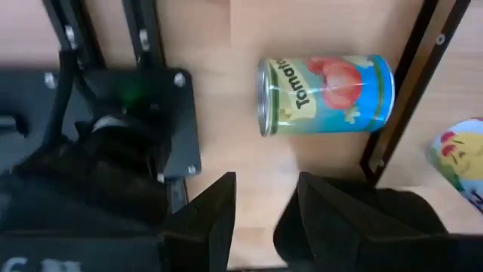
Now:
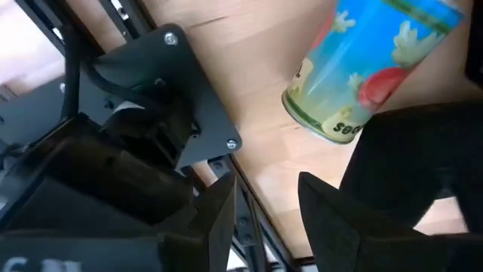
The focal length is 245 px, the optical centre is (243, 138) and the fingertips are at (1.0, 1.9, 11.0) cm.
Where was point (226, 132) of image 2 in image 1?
[192, 159]
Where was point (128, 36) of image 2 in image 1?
[141, 63]
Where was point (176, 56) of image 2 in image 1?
[177, 93]
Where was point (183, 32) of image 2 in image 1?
[191, 78]
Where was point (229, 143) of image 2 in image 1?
[190, 167]
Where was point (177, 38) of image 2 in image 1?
[185, 82]
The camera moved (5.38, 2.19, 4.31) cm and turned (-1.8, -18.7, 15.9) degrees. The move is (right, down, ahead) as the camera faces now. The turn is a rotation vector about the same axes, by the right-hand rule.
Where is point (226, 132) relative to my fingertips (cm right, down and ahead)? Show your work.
Same point in image 1: (192, 159)
Lens distortion: small
Without the rotation = (192, 159) rotated by (1.8, 18.7, -15.9) degrees = (278, 153)
Parallax in x = 278 - 226 = 52 px
Pixels from centre = 278 - 243 = 35 px
Depth = (focal length · move right - pixels from centre · move ahead) / parallax = (245 · 5.38 - 35 · 4.31) / 52 = (1318.1 - 150.85) / 52 = 1167.25 / 52 = 22.4 cm
Right of the camera = (x - centre x) · depth / focal length = (226 - 243) · 22.4 / 245 = -1.6 cm
Down from the camera = (y - centre y) · depth / focal length = (132 - 138) · 22.4 / 245 = -0.5 cm
From the fingertips = (right, down, depth) - fingertips = (-1.6, -0.5, 22.4) - (1.0, 1.9, 11.0) = (-2.6, -2.4, 11.4) cm
Is that point where the fingertips would close? no
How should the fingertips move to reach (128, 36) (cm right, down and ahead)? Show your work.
Same point in image 1: (141, 63)
Lens distortion: small
Without the rotation = (141, 63) rotated by (1.8, 18.7, -15.9) degrees = (209, 79)
Parallax in x = 209 - 128 = 81 px
Pixels from centre = 209 - 243 = -34 px
Depth = (focal length · move right - pixels from centre · move ahead) / parallax = (245 · 5.38 - (-34) · 4.31) / 81 = (1318.1 - (-146.54)) / 81 = 1464.64 / 81 = 18.1 cm
Right of the camera = (x - centre x) · depth / focal length = (128 - 243) · 18.1 / 245 = -8.5 cm
Down from the camera = (y - centre y) · depth / focal length = (36 - 138) · 18.1 / 245 = -7.5 cm
From the fingertips = (right, down, depth) - fingertips = (-8.5, -7.5, 18.1) - (1.0, 1.9, 11.0) = (-9.5, -9.4, 7.1) cm
Is that point where the fingertips would close? no
